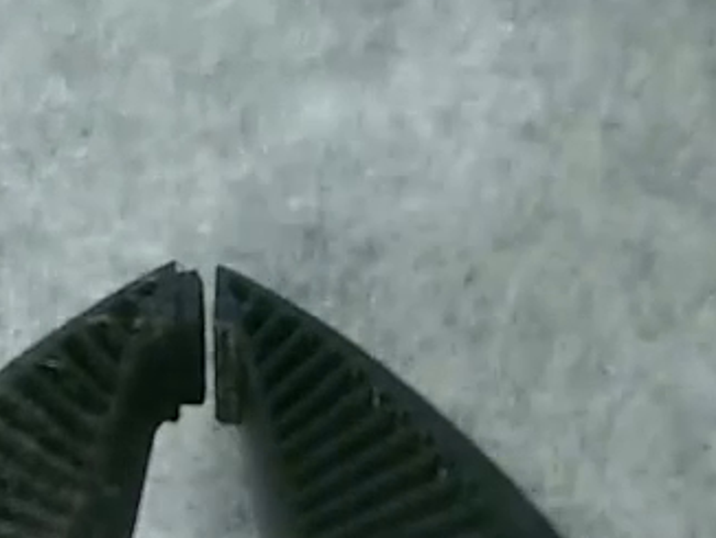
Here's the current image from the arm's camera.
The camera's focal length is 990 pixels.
depth from camera for the spot at pixel (293, 200)
Measure in cm. Leave out the unit.
Answer:
13.5
Is the spot at pixel (620, 477) or is the spot at pixel (231, 409) the farther one from the camera?
Answer:
spot at pixel (620, 477)
If I'm looking through this camera, how far away is the spot at pixel (330, 370) (cm)? Leave out the unit.
Answer:
11.4
farther from camera: the spot at pixel (580, 429) than the spot at pixel (392, 479)? Reply YES or NO.
Answer:
YES.
What is the Euclidean distance between the spot at pixel (231, 409) and the spot at pixel (293, 200) (cm)? Leave out the unit.
Answer:
3.2
